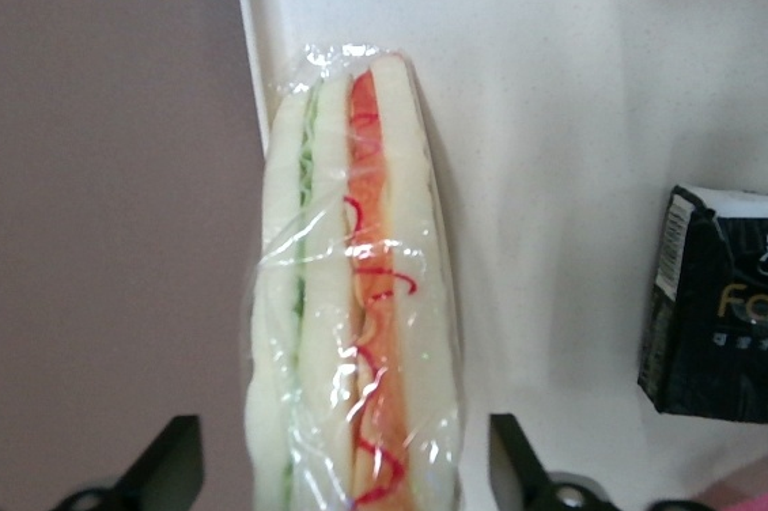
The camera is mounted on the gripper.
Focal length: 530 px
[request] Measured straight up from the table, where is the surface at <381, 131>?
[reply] around 2.3 cm
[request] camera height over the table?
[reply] around 18.8 cm
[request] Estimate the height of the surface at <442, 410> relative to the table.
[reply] around 7.8 cm
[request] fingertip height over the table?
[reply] around 5.3 cm
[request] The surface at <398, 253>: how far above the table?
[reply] around 5.6 cm
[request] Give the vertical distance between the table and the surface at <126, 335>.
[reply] around 0.0 cm
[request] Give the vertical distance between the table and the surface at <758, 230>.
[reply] around 2.8 cm
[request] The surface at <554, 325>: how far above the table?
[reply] around 0.0 cm
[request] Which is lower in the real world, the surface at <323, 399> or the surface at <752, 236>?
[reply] the surface at <752, 236>
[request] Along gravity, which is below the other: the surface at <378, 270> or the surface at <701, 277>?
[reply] the surface at <701, 277>
